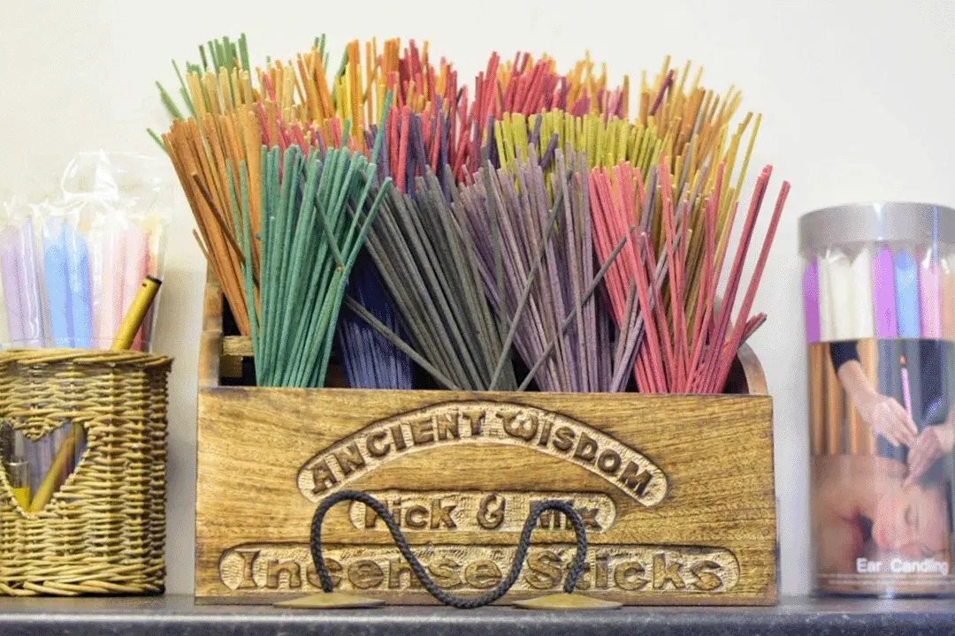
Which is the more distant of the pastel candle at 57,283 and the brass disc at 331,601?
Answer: the pastel candle
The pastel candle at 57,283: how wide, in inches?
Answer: roughly 0.5 inches
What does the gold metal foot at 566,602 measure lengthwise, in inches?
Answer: roughly 2.1 inches
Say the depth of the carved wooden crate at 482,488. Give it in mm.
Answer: roughly 1000 millimeters
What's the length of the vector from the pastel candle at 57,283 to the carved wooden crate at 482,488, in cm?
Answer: roughly 28.5 centimeters
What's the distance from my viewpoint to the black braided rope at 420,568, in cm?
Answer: roughly 95.4 centimeters
